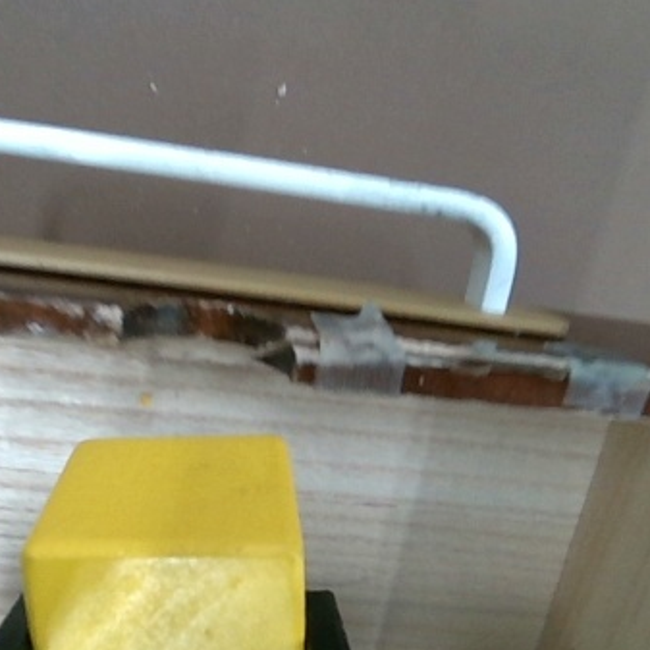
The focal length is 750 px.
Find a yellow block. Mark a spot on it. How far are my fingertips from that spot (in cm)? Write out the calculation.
Where the fingertips would meet: pixel (175, 625), depth ≈ 16.4 cm
Yellow block: pixel (162, 558), depth ≈ 13.0 cm
Forward = object depth - fingertip depth = 13.0 - 16.4 = -3.4 cm
Right of the fingertips ≈ 0.0 cm
Down from the fingertips ≈ -2.4 cm
Total distance = √(forward² + right² + down²) = √((-3.4)² + 0.0² + (-2.4)²) = 4.2 cm
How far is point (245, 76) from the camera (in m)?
0.32
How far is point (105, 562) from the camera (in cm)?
13.0
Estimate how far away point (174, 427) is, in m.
0.23
